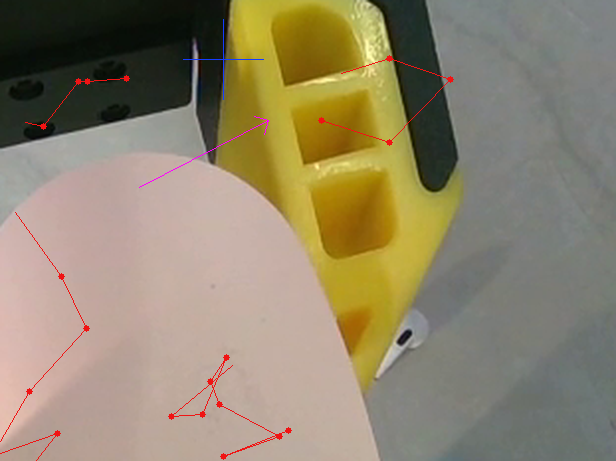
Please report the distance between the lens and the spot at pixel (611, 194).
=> About 36.8 cm
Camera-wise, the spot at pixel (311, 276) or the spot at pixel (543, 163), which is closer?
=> The spot at pixel (311, 276)
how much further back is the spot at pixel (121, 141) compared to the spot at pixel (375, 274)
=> About 28.1 cm
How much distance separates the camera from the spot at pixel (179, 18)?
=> About 13.8 cm
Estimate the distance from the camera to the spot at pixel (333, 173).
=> About 10.4 cm
